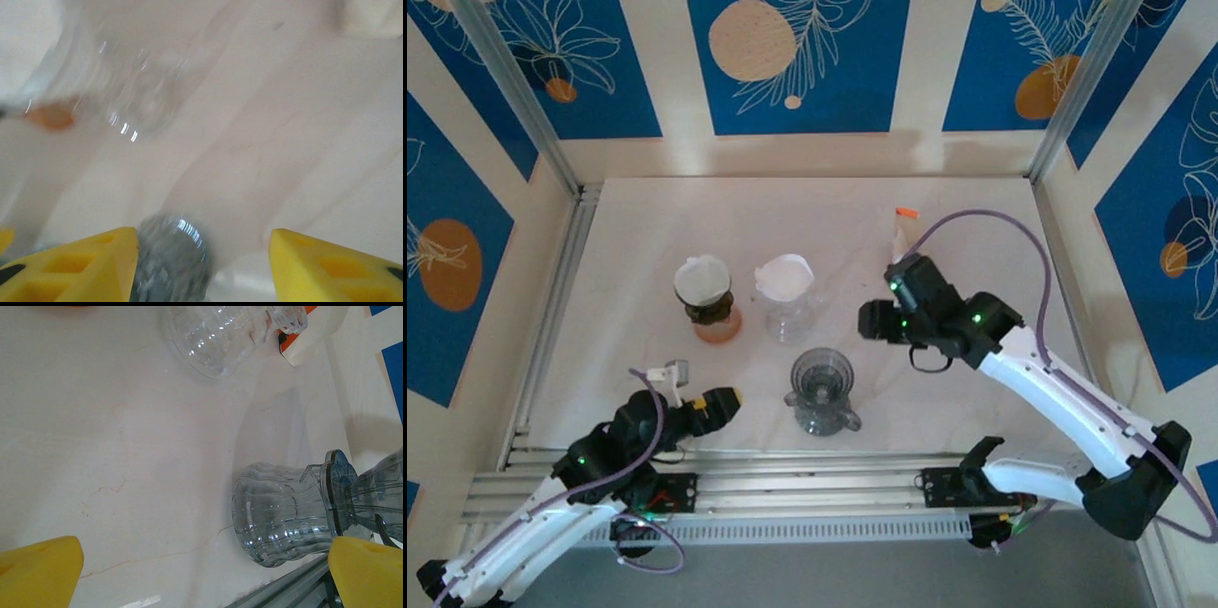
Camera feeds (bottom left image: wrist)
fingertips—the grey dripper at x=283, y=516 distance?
13.6 cm.

